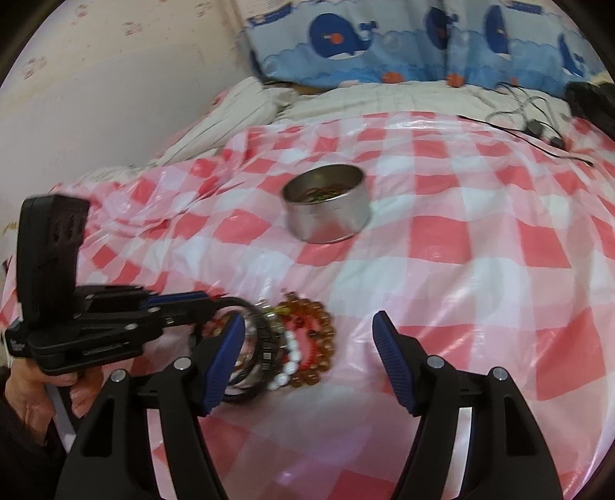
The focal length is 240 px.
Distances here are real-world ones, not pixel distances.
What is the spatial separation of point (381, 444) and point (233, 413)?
0.096 meters

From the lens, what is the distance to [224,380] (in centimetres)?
8.1

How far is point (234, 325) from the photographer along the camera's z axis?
105 mm

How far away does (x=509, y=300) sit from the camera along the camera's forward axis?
12.1cm

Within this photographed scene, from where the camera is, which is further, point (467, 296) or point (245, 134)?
point (245, 134)

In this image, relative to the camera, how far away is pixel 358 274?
0.189 m

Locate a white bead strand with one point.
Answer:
(288,369)

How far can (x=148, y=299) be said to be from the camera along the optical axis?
0.153 meters

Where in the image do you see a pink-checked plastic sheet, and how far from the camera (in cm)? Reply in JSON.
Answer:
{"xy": [481, 246], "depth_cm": 15.6}

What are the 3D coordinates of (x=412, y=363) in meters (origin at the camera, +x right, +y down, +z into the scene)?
(0.038, 0.039, 0.076)

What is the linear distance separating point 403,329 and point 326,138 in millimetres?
472

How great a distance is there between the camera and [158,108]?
0.685m

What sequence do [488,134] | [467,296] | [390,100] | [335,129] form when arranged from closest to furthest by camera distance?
[467,296], [488,134], [335,129], [390,100]

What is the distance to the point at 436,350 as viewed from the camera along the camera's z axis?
12.6 cm

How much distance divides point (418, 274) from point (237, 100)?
0.807 m

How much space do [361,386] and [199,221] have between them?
30.5 cm

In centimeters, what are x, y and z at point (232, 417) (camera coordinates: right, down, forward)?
(-5.0, 10.5, 12.3)

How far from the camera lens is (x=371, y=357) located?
0.143 metres

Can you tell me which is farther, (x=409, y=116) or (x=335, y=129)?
(x=335, y=129)
